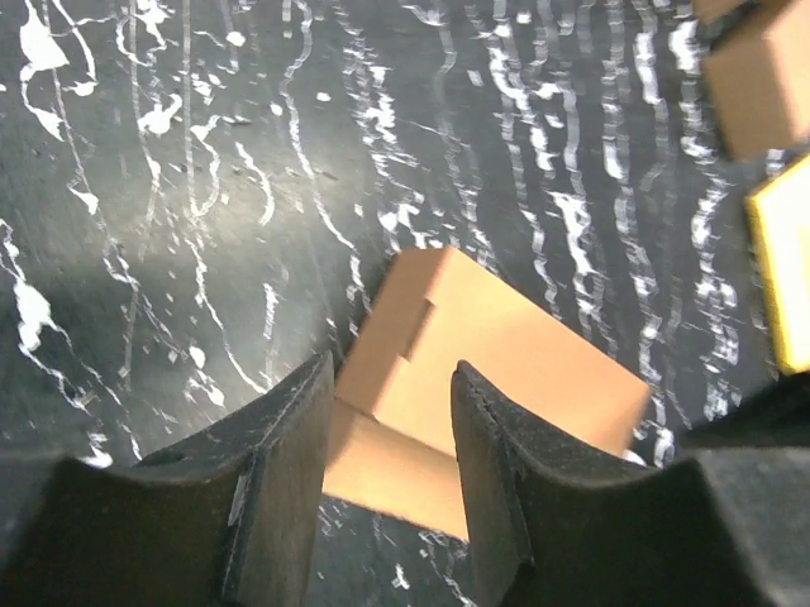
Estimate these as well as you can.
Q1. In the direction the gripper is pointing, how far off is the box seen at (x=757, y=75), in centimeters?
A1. 30.8

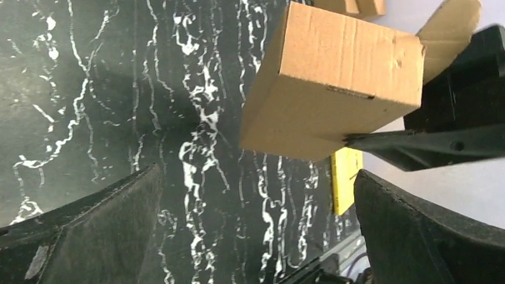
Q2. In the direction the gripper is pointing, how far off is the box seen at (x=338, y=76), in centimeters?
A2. 7.1

